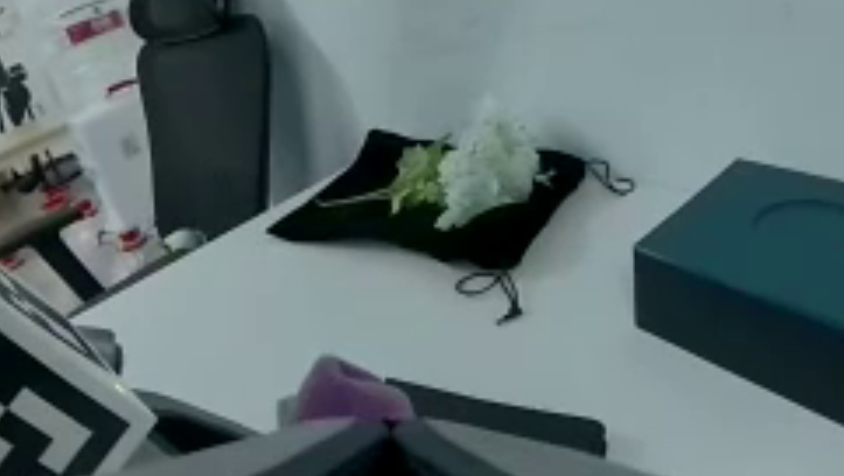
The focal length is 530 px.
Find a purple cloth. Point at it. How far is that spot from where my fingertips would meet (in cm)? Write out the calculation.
Where the fingertips would meet: at (370, 415), depth ≈ 10.7 cm
Purple cloth: at (334, 390), depth ≈ 24.5 cm
Forward = object depth - fingertip depth = 24.5 - 10.7 = 13.8 cm
Right of the fingertips ≈ -2.6 cm
Down from the fingertips ≈ 5.6 cm
Total distance = √(forward² + right² + down²) = √(13.8² + (-2.6)² + 5.6²) = 15.1 cm
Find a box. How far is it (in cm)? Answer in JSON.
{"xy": [754, 285], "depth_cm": 26.2}
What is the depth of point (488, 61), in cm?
61.4
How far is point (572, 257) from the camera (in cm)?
45.1
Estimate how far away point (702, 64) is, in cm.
43.2
